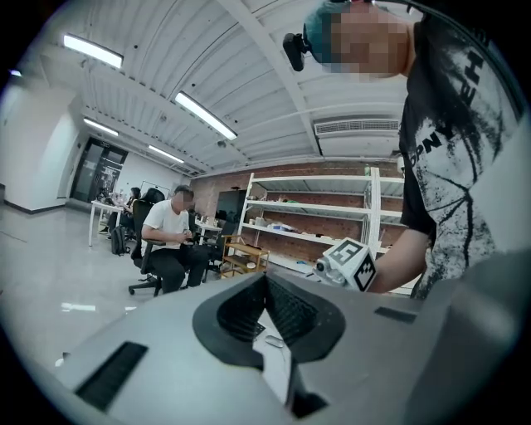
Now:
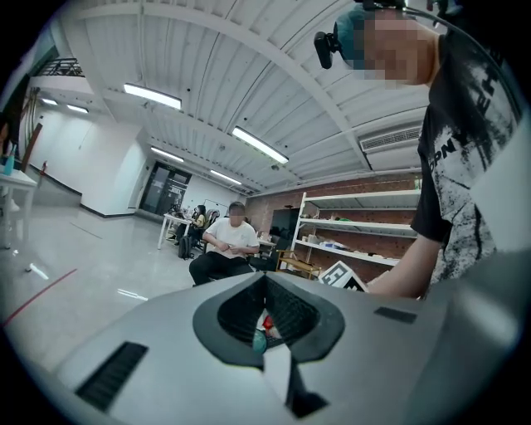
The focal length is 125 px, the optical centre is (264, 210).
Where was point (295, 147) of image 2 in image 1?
[246, 122]
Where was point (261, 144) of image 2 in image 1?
[208, 115]
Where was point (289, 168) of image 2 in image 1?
[238, 147]
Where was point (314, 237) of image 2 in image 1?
[261, 220]
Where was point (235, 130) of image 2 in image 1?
[179, 97]
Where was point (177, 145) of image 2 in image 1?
[113, 116]
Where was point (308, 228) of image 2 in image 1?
[255, 211]
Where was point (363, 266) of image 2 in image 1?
[311, 246]
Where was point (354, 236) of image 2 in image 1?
[301, 218]
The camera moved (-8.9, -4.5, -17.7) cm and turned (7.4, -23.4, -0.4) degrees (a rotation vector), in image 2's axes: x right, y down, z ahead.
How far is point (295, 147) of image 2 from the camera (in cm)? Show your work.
In image 1: (246, 122)
Lens distortion: too large to triangulate
Depth ≈ 251.2 cm
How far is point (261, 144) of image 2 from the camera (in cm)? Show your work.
In image 1: (208, 115)
Lens distortion: too large to triangulate
Depth ≈ 214.1 cm
